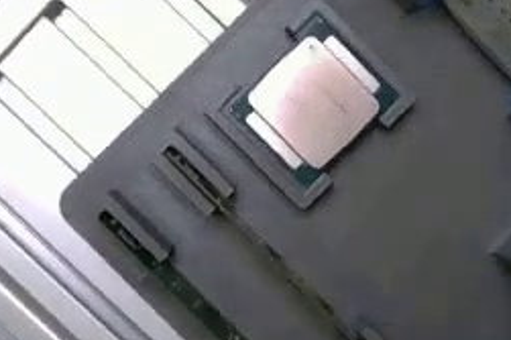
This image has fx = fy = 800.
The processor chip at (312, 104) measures 49 mm across.
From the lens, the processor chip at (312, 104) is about 318 mm away.
